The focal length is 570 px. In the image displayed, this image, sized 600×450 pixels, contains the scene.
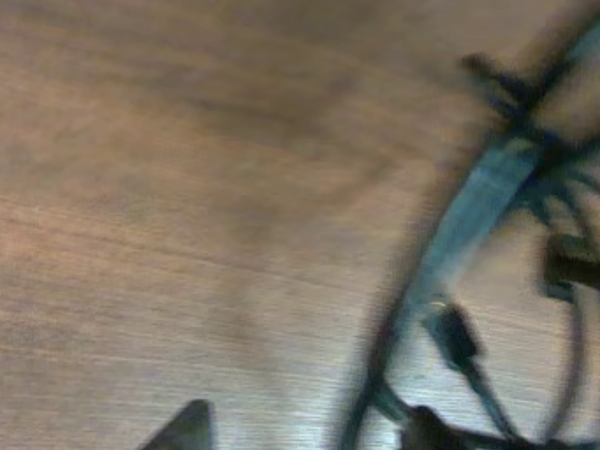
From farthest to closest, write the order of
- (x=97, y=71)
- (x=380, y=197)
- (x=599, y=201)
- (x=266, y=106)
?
(x=599, y=201), (x=380, y=197), (x=266, y=106), (x=97, y=71)

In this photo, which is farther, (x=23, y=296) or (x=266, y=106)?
(x=266, y=106)

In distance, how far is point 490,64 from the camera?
11.59 inches

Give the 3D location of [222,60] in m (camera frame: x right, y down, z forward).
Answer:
(-0.032, -0.069, 0.242)

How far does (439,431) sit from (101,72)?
196 mm

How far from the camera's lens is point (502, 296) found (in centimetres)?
31.7

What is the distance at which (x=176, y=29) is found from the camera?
0.767 feet

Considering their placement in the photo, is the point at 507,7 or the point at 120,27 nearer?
the point at 120,27

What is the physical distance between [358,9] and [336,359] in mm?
167

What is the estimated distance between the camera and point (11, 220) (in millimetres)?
220

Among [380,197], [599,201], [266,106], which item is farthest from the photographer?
[599,201]

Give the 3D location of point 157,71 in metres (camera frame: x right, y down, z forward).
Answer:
(-0.057, -0.062, 0.233)

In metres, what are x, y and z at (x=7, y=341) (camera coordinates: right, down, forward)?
(-0.113, 0.045, 0.225)

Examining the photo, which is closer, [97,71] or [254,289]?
[97,71]

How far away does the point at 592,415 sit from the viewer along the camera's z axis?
360 millimetres

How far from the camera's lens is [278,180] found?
0.847 ft

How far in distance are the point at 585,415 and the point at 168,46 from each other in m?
0.330

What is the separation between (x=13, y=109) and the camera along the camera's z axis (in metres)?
0.215

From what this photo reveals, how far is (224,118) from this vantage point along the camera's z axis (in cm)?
24.6

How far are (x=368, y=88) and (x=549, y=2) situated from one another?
0.123 meters

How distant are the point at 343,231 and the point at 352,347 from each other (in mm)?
59

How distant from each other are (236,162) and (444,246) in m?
0.120

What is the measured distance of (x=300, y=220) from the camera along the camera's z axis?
0.868ft
